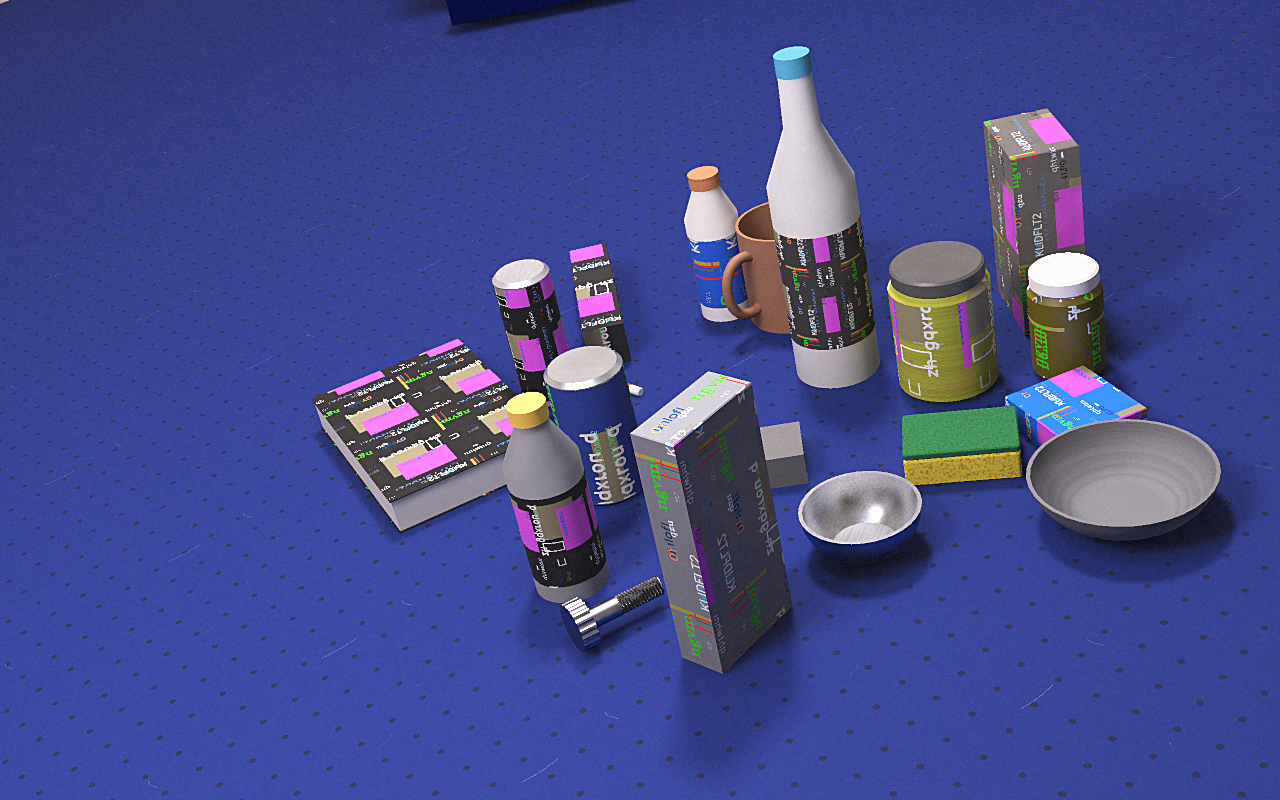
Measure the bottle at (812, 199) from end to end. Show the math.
Real span ~ 30.7 cm
Edge pixels: (791, 47), (840, 387)
Apparent span = sqrt((840 - 791)**2 + (387 - 47)**2) = 344 px
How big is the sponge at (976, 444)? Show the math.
Real span ~ 9.1 cm
Edge pixels: (902, 451), (1019, 441)
Apparent span = sqrt((1019 - 902)**2 + (451 - 441)**2) = 117 px
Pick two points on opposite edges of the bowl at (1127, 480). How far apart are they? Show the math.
Real span ~ 13.7 cm
Edge pixels: (1027, 480), (1218, 480)
Apparent span = 1218 - 1027 = 191 px
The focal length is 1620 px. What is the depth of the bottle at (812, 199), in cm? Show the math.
Depth = focal length * real span / apparent span = 1620 * 30.7 / 344 = 144.6 cm
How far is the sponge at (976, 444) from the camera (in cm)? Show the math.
Depth = focal length * real span / apparent span = 1620 * 9.1 / 117 = 126.0 cm
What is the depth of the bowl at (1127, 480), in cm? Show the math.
Depth = focal length * real span / apparent span = 1620 * 13.7 / 191 = 116.2 cm
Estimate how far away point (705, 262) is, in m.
1.563
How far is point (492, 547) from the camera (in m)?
1.340
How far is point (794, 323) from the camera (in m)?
1.436
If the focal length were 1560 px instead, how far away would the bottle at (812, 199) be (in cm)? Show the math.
Depth = focal length * real span / apparent span = 1560 * 30.7 / 344 = 139.2 cm
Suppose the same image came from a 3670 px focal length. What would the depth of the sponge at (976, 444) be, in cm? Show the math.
Depth = focal length * real span / apparent span = 3670 * 9.1 / 117 = 285.4 cm
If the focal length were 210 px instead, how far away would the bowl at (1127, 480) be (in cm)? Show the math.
Depth = focal length * real span / apparent span = 210 * 13.7 / 191 = 15.1 cm
